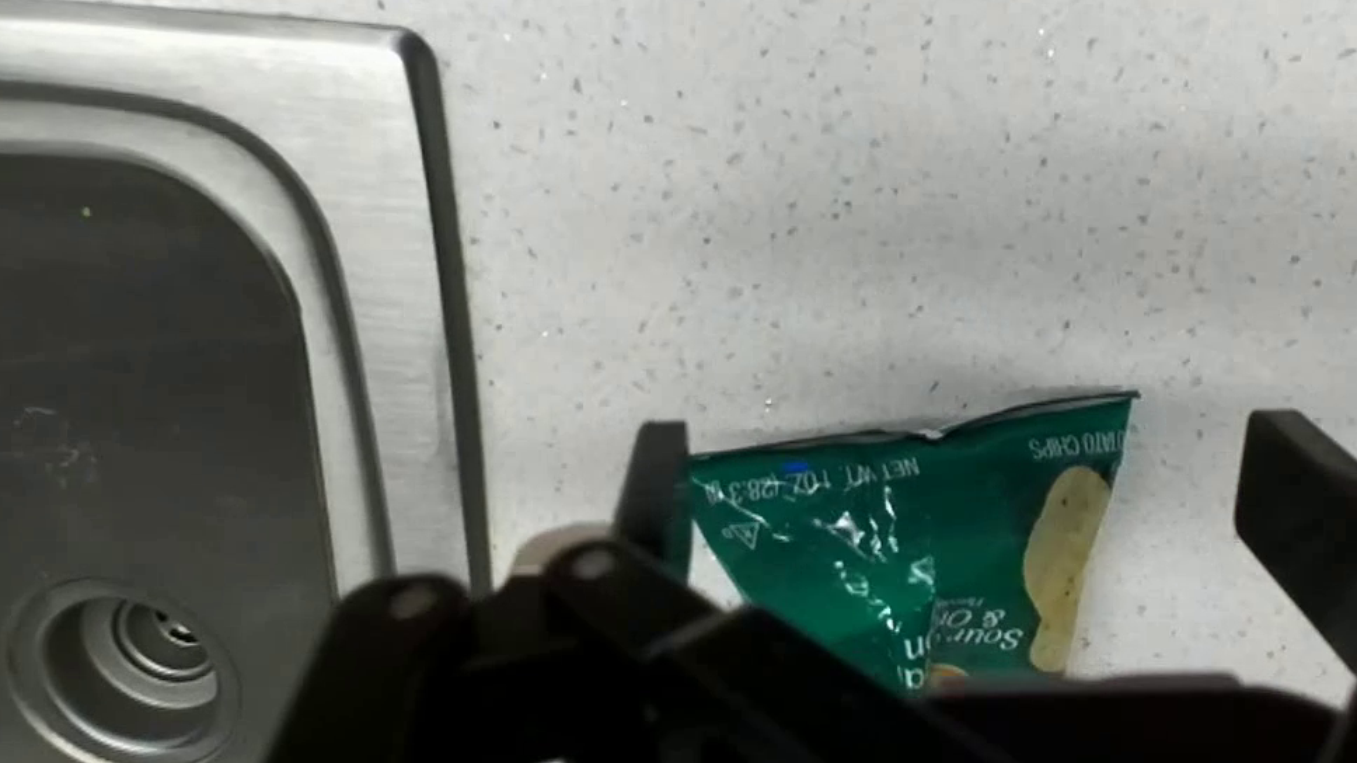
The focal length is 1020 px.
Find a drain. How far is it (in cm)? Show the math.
Location: (124, 678)
Opposite edges: (12, 633), (232, 727)
Apparent span = √((232 - 12)² + (727 - 633)²) = 239 px
Physical span ≈ 11.4 cm
Distance = focal length · physical span / apparent span = 1020 · 11.4 / 239 = 48.7 cm
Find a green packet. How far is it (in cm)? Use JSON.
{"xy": [903, 537], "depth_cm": 25.7}
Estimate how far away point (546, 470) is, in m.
0.304
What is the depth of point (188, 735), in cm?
52.5
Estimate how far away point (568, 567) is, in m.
0.113
